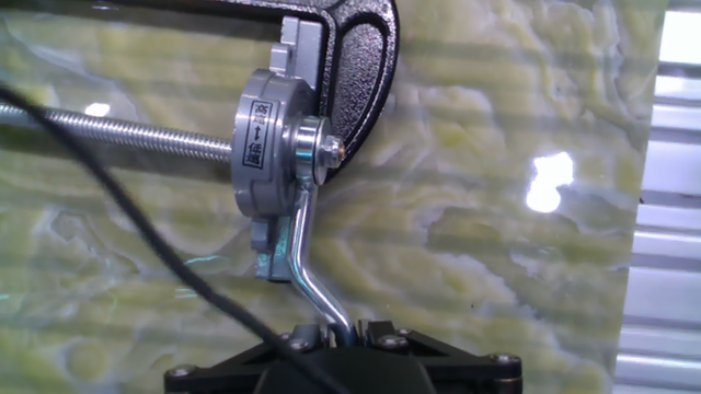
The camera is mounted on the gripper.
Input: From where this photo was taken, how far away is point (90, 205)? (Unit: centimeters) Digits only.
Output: 32.1
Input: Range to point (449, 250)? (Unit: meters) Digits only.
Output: 0.312
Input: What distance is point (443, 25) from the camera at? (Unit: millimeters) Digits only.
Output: 306
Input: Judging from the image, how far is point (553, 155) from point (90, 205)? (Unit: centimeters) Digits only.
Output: 29.5
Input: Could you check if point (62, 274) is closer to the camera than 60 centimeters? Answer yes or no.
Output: Yes
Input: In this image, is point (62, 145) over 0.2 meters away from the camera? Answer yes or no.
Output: Yes
